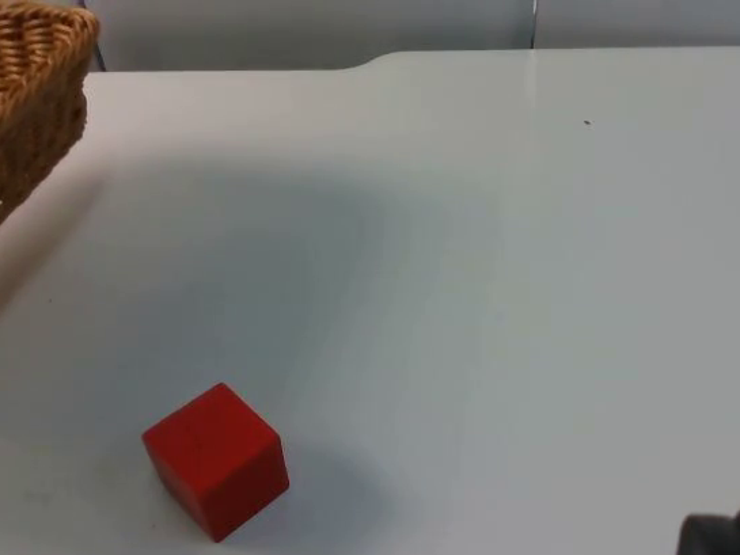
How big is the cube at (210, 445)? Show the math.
Real span ≈ 7.0 cm
Edge pixels: (181, 407), (260, 510)
Span in the image = √((260 − 181)² + (510 − 407)²) = 130 px
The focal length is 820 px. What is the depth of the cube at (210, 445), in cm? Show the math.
Distance = focal length × real span / span in the image = 820 × 7.0 / 130 = 44.2 cm
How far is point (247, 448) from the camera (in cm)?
41.8
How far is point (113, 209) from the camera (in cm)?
61.7
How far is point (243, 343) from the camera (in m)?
0.532
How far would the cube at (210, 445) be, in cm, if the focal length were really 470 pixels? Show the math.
Distance = focal length × real span / span in the image = 470 × 7.0 / 130 = 25.3 cm
